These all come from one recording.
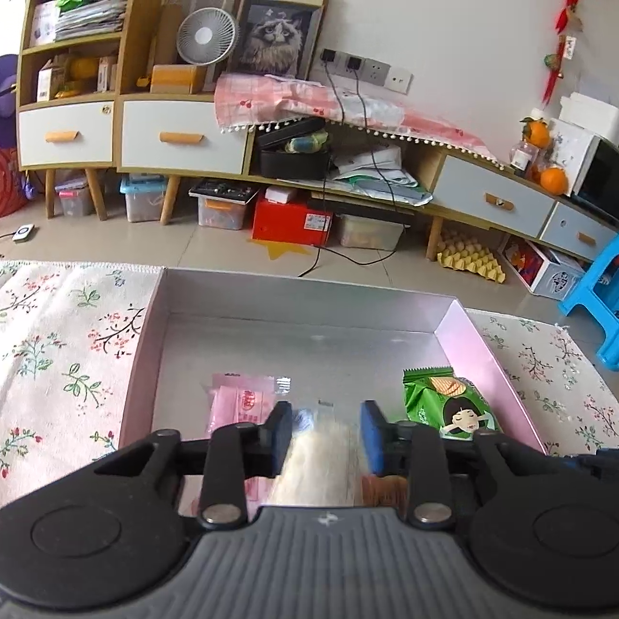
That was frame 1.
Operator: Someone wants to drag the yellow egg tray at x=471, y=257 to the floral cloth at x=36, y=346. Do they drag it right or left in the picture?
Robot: left
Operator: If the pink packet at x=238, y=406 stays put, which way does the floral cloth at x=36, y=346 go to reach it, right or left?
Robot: right
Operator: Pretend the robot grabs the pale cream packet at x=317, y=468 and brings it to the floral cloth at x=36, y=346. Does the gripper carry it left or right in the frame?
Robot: left
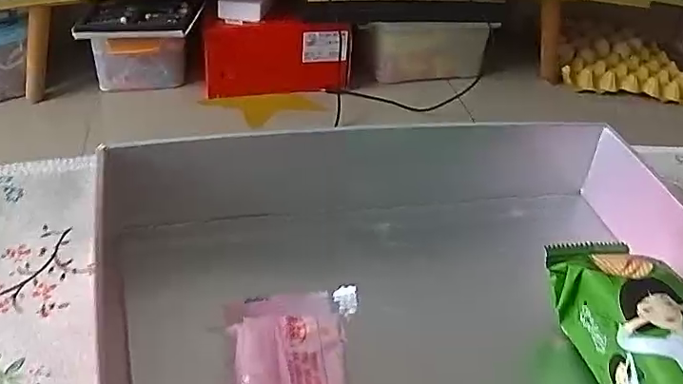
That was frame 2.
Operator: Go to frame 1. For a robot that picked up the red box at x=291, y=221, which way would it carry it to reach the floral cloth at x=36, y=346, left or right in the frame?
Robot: left
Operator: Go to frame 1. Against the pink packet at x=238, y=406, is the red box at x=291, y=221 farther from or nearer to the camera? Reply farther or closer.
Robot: farther
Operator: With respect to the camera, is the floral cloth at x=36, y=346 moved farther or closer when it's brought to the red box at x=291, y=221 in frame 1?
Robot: farther
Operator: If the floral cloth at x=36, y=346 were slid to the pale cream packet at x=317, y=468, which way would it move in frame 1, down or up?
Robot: down
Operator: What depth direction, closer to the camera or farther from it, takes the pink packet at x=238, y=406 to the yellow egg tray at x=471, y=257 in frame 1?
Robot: farther
